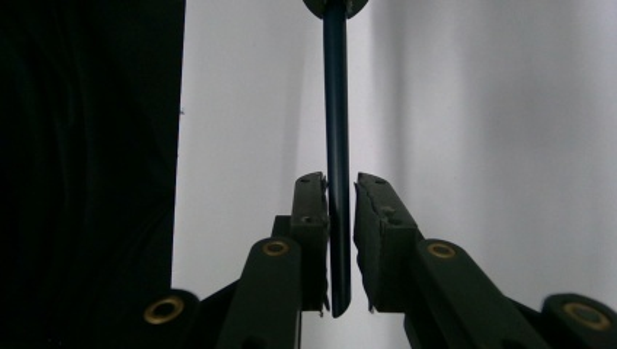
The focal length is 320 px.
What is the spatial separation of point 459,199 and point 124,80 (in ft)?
0.95

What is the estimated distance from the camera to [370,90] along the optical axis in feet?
0.56

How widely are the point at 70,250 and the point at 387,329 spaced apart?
0.883 ft

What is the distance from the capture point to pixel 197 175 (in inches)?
7.26

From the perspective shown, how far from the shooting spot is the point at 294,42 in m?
0.18

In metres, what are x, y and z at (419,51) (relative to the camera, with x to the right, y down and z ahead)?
(0.060, -0.066, 0.168)

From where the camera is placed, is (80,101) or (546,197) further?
(80,101)

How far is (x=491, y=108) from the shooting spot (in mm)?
160

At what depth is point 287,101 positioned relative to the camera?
7.04 inches

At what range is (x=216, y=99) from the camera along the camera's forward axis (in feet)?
0.61

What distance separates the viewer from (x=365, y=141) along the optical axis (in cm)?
17.0

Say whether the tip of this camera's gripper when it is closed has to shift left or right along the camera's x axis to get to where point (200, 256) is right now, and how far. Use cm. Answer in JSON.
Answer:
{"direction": "left", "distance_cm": 7.0}

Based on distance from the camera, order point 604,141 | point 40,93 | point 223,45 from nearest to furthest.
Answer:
point 604,141 → point 223,45 → point 40,93

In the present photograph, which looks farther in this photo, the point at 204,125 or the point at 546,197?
the point at 204,125

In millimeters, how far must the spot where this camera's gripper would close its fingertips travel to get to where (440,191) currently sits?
77

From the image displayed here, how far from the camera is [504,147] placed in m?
0.16

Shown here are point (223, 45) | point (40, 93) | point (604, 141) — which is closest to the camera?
point (604, 141)

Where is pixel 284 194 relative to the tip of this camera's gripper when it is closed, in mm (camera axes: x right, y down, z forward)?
(-22, 4, 62)

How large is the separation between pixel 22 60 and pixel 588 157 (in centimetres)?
38.7

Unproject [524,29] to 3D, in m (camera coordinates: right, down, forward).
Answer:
(0.111, -0.074, 0.160)

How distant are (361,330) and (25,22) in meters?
0.35

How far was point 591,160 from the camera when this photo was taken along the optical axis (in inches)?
5.95

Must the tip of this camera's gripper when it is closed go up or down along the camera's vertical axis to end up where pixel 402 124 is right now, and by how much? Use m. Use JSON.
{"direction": "up", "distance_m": 0.033}

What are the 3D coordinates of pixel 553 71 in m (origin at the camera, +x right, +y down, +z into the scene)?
(0.123, -0.051, 0.157)

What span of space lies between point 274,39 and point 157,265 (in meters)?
0.23

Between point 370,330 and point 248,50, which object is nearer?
point 370,330

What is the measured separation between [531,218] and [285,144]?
130 millimetres
